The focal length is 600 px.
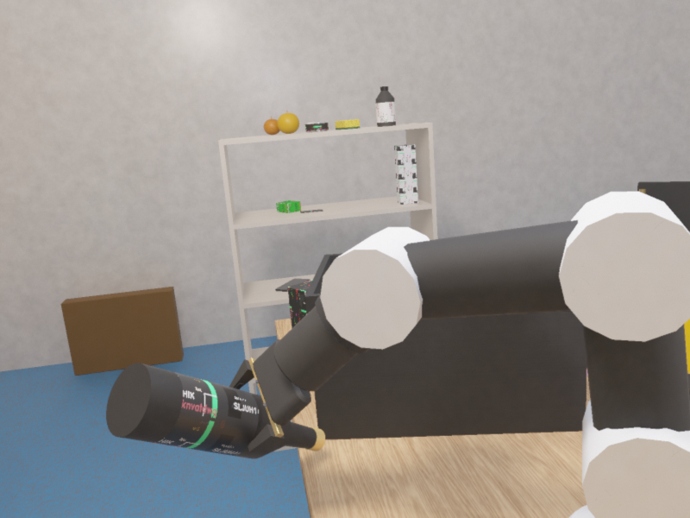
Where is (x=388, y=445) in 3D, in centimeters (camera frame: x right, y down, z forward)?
(6.2, 26.4, 84.5)

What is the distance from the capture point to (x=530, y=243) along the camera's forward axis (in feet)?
1.748

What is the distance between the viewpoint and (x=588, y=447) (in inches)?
21.30

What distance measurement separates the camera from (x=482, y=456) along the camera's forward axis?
801 mm

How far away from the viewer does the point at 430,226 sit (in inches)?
88.09

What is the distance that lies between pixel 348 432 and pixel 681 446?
1.569 feet

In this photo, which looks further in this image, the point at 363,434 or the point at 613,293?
the point at 363,434

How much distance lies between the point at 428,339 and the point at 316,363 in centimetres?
23.0

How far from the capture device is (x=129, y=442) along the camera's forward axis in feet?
8.062

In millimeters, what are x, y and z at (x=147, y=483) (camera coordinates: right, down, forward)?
(-713, 810, 2159)

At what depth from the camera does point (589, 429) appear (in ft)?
1.859

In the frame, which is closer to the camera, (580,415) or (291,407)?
(291,407)

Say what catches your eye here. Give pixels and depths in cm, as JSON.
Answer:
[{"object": "bottle", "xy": [195, 414], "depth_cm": 63.2}]

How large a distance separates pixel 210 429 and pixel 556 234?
1.348 feet

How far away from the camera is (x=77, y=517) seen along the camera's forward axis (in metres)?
1.993

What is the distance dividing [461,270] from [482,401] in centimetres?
34.9

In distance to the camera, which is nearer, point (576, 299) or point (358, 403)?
point (576, 299)

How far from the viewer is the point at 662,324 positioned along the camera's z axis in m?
0.468
